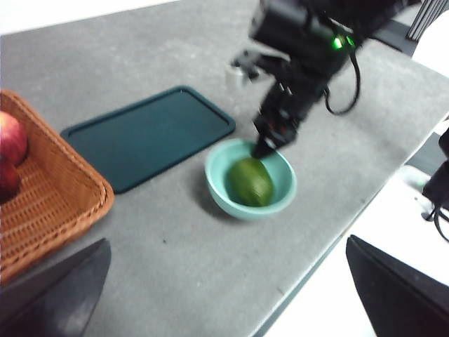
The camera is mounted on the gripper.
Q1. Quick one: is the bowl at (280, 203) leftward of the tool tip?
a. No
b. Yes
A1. a

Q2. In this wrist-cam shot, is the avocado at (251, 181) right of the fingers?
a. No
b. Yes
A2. b

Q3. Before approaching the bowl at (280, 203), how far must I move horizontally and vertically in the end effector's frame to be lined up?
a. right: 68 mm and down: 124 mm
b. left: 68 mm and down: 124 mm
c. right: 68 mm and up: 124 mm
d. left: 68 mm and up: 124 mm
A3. a

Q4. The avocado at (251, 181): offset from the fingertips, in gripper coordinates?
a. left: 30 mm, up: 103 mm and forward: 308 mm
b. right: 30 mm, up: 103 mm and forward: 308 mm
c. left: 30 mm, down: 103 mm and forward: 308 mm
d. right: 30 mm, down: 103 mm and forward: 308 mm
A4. d

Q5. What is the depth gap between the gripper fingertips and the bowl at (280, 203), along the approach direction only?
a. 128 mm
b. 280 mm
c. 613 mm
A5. b

